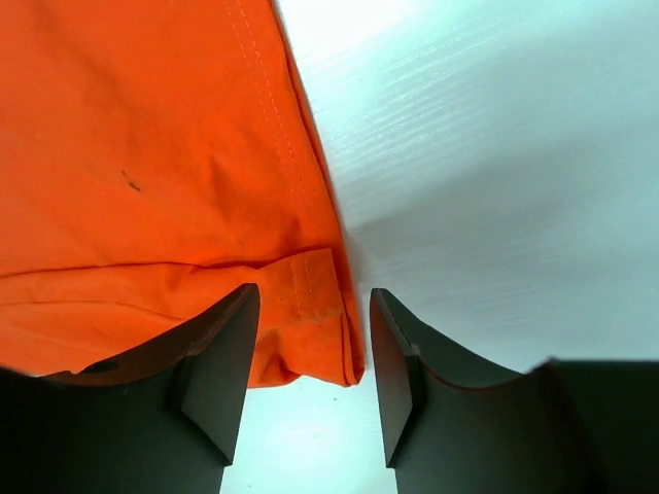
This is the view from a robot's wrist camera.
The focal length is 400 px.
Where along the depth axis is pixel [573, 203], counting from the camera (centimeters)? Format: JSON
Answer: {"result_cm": 16.5}
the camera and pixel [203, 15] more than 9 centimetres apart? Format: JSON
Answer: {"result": true}
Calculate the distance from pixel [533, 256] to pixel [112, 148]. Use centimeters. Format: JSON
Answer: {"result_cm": 20.8}
